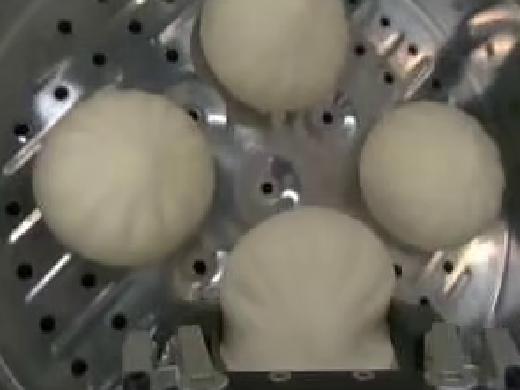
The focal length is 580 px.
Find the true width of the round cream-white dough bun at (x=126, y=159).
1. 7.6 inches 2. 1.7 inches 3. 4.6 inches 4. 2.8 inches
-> 4
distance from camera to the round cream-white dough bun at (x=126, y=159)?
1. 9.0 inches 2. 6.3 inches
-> 1
